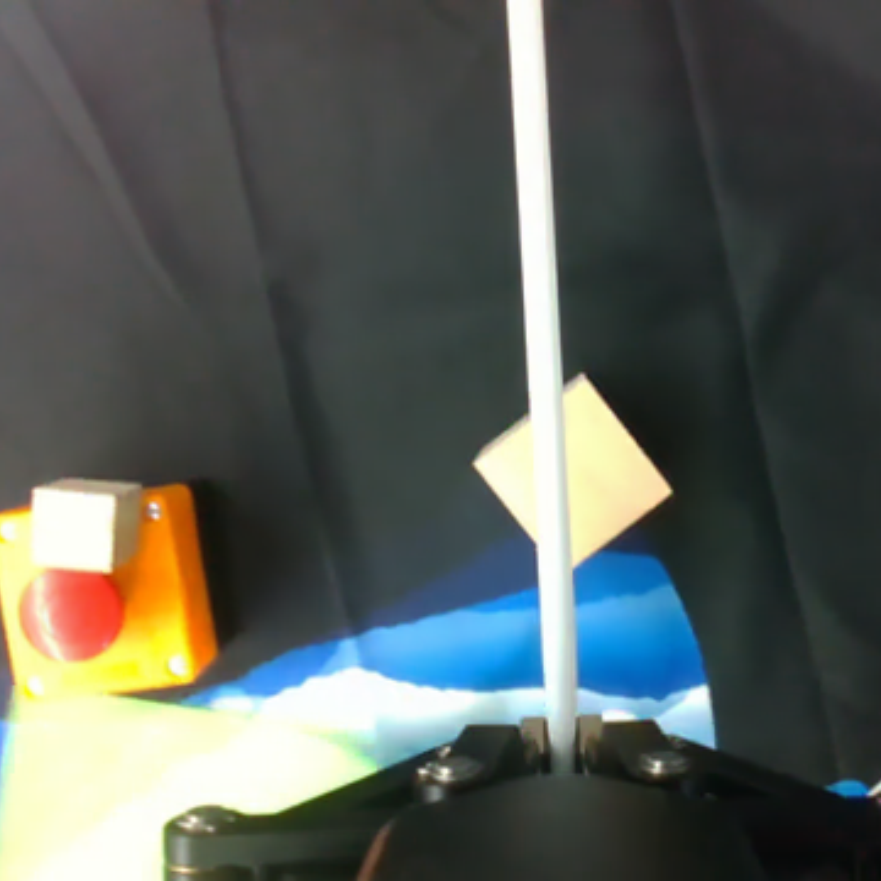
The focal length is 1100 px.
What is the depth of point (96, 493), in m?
0.42
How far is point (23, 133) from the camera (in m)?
0.49
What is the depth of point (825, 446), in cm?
51.6
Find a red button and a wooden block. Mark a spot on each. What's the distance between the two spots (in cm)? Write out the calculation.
Red button: at (69, 608), depth ≈ 42.6 cm
Wooden block: at (86, 510), depth ≈ 41.7 cm
Offset in the image plane ≈ 4.0 cm
Depth offset = 42.6 - 41.7 = 0.9 cm
Straight-line distance = √(offset in the image plane² + depth offset²) = √(4.0² + 0.9²) = 4.1 cm
